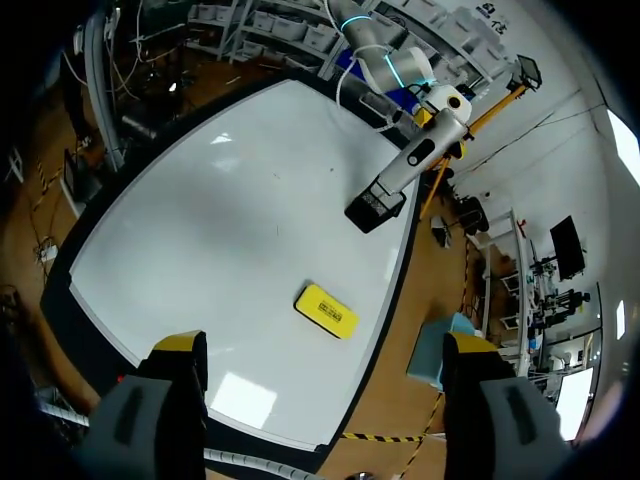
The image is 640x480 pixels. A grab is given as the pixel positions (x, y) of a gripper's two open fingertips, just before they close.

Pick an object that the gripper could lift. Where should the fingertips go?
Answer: [[314, 331], [335, 297]]

